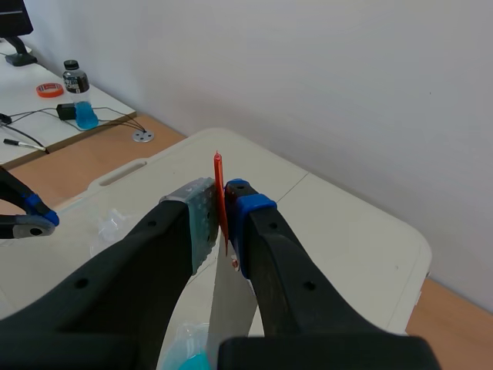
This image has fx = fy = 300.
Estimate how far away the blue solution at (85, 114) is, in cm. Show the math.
True size ≈ 9.1 cm
Edge pixels: (82, 102), (89, 129)
Apparent size = √((89 - 82)² + (129 - 102)²) = 28 px
Depth = focal length × true size / apparent size = 300 × 9.1 / 28 = 97.5 cm
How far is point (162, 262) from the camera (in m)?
0.09
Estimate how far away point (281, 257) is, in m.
0.07
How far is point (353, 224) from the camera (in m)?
0.56
